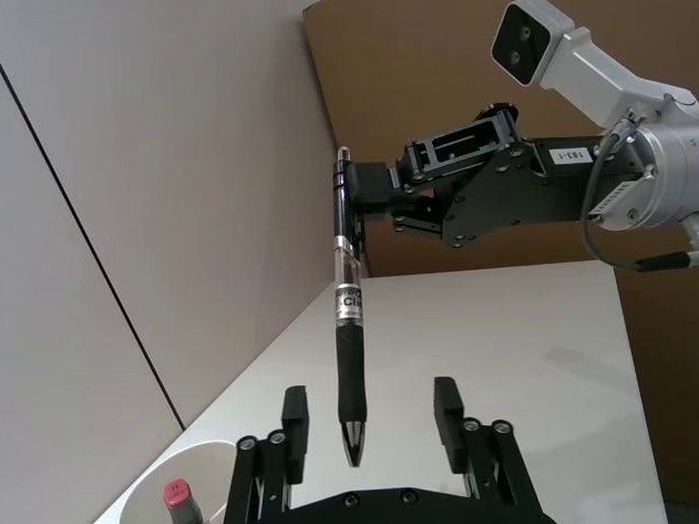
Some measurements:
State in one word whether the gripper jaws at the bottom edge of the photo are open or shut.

Open

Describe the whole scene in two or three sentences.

A robot arm reaching in from the right holds a pen with its tip pointing down over a white surface. The black jaws of another gripper are at the bottom edge, near a white round container with a red-ended item in it. Pale panels stand on the left and a brown surface is in the background.

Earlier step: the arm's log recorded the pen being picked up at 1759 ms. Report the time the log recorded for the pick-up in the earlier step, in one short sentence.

The pick-up was recorded at 1759 ms.

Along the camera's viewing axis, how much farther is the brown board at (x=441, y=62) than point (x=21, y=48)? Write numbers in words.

Thirty-two centimetres.

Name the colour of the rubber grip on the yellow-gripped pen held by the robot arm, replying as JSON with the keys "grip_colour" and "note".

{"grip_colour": "black", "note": "The pen's grip is black, not yellow."}

